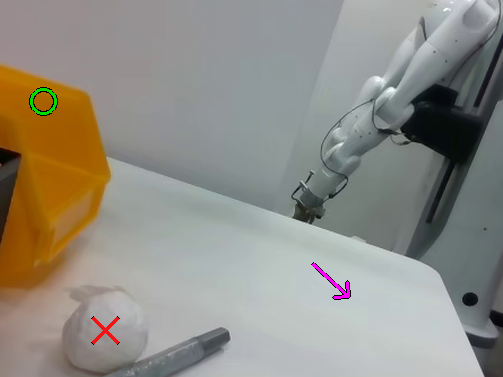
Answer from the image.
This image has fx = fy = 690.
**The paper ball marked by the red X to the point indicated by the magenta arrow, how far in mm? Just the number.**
309

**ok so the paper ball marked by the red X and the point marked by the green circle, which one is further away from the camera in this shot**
point marked by the green circle

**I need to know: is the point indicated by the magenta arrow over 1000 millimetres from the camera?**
No

